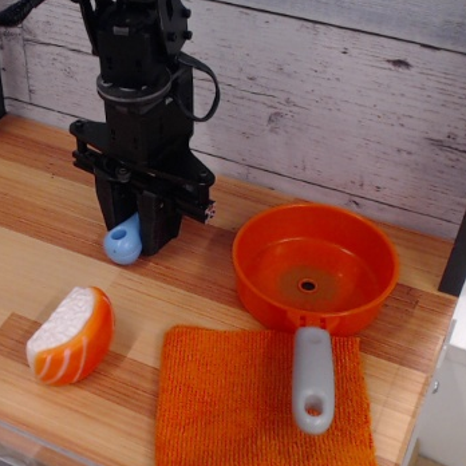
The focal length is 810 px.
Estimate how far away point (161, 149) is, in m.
0.459
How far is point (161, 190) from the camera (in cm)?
46.1
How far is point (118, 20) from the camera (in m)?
0.412
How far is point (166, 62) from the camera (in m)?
0.421
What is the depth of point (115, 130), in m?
0.452
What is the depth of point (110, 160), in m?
0.481
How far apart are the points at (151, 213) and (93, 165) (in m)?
0.048
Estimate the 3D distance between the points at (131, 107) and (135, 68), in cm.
2.2
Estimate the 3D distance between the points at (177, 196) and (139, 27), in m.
0.099
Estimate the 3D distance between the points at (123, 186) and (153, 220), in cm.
3.6
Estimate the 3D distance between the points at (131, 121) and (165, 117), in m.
0.022
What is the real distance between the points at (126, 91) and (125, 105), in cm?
0.8
